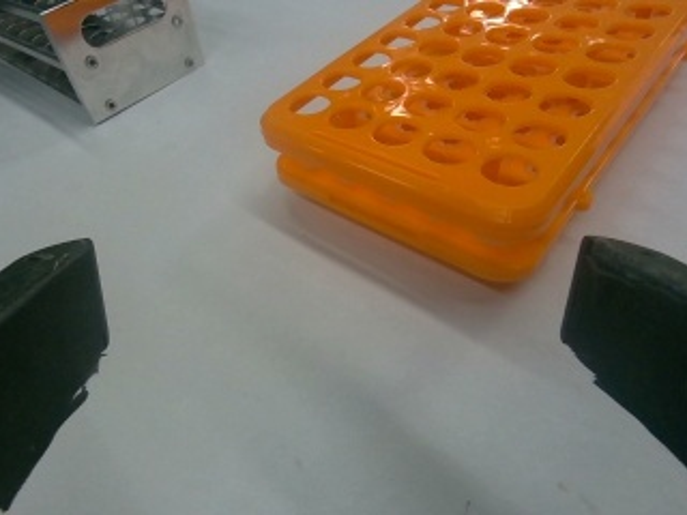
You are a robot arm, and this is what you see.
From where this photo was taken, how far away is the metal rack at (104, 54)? Roughly 292 millimetres.
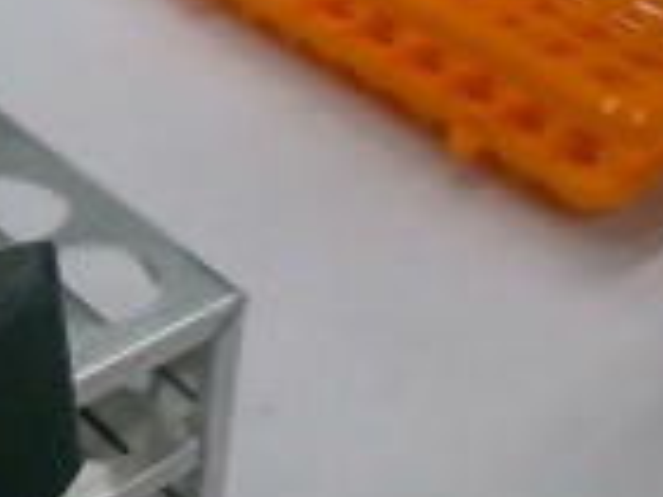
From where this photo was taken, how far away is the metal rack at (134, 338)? Roughly 157 millimetres.
